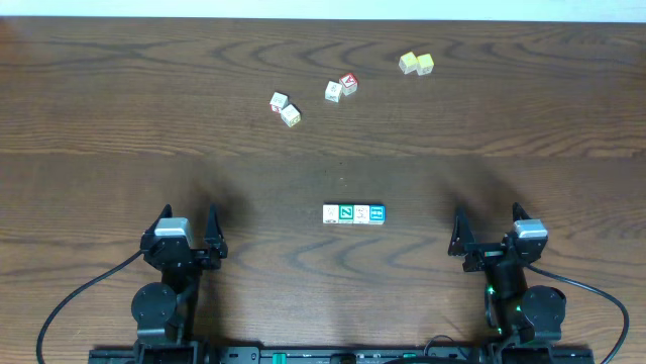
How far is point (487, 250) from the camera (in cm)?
69.0
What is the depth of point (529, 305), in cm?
59.5
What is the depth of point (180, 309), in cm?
60.7
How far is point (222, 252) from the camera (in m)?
0.722
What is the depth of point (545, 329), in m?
0.582
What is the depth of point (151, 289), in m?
0.595
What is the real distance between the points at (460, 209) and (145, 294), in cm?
48.4
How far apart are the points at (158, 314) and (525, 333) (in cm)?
47.8
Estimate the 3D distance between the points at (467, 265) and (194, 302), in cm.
42.2
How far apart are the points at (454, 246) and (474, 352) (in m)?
0.170
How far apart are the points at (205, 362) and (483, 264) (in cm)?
44.8
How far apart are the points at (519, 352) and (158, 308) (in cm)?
49.6
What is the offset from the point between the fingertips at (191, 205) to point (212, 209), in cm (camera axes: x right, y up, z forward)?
3.9, -0.6, -1.7
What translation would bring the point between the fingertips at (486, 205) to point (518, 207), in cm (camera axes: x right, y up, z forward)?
5.0, -0.3, -0.8
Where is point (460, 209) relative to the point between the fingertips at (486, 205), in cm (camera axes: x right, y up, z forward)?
-4.7, -0.6, -1.9
